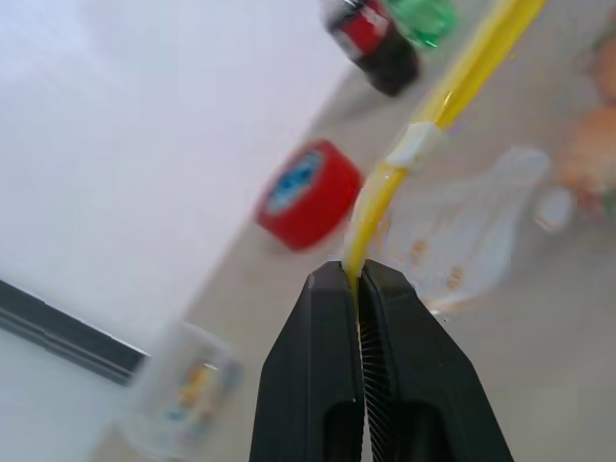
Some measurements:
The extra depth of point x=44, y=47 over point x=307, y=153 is 0.165 metres.
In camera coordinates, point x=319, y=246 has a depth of 0.403 metres.
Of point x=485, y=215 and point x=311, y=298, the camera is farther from point x=485, y=215.
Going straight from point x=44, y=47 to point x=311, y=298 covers 0.724 metres.
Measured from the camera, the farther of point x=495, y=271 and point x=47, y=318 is point x=47, y=318.
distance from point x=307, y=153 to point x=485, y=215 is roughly 0.231 metres
